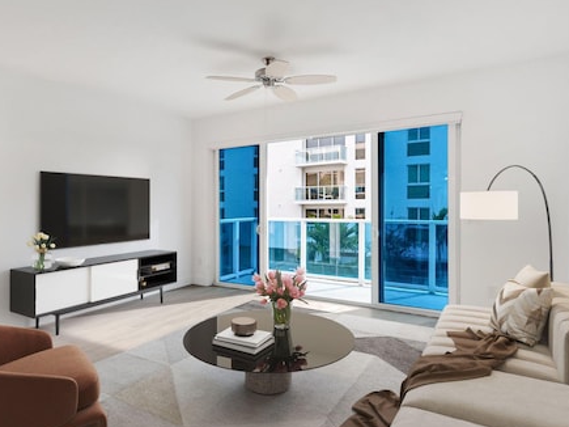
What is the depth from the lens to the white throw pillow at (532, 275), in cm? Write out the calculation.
Opposite edges: (517, 272), (550, 284)
Real size parallel to the image plane ≈ 23.0 cm
Size in pixels = sqrt((550 - 517)^2 + (284 - 272)^2) = 35 px
Focal length ≈ 400 px
Depth = focal length * real size / size in pixels = 400 * 23.0 / 35 = 262.9 cm
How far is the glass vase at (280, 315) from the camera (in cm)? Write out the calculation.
Opposite edges: (281, 299), (281, 327)
Real size parallel to the image plane ≈ 19.1 cm
Size in pixels = 327 - 299 = 28 px
Depth = focal length * real size / size in pixels = 400 * 19.1 / 28 = 272.9 cm
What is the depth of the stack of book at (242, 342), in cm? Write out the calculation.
Opposite edges: (213, 338), (273, 342)
Real size parallel to the image plane ≈ 37.6 cm
Size in pixels = sqrt((273 - 213)^2 + (342 - 338)^2) = 60 px
Depth = focal length * real size / size in pixels = 400 * 37.6 / 60 = 250.7 cm
